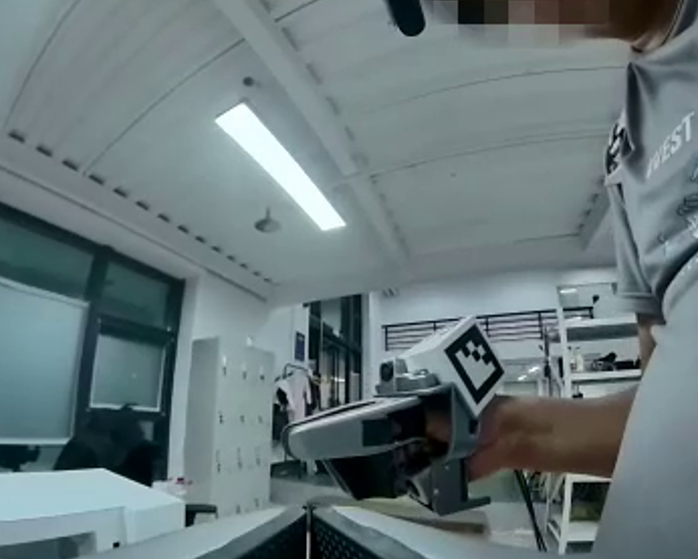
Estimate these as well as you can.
Of the pair the spot at x=95, y=118 and the spot at x=483, y=521, the one farther out is the spot at x=483, y=521.
Between the spot at x=43, y=467 and the spot at x=323, y=285, the one that lies farther from the camera is the spot at x=323, y=285.
By my estimate, the spot at x=113, y=485 is 0.37 m from the camera.
